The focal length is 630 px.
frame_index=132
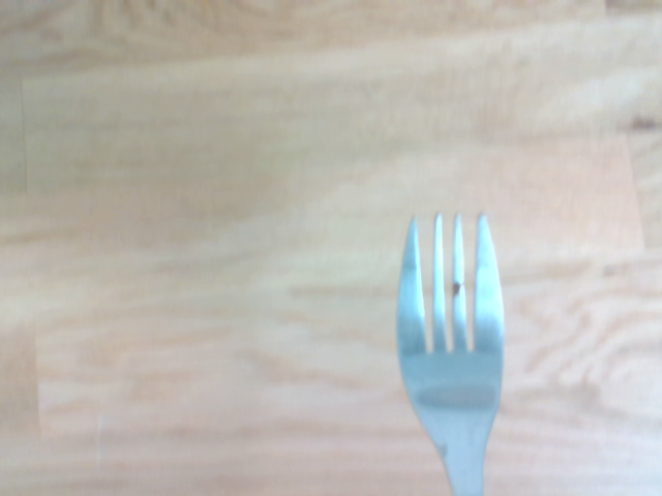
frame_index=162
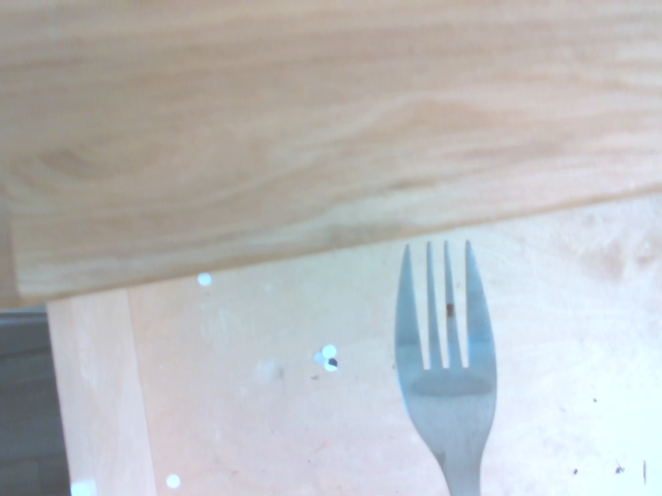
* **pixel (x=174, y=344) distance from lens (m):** 0.389
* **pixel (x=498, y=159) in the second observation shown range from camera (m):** 0.209
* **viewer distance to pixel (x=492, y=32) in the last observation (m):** 0.213
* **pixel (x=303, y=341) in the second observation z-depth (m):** 0.390
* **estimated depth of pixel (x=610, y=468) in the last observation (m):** 0.388
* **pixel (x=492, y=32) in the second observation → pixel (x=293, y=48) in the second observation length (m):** 0.067
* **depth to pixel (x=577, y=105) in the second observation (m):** 0.211
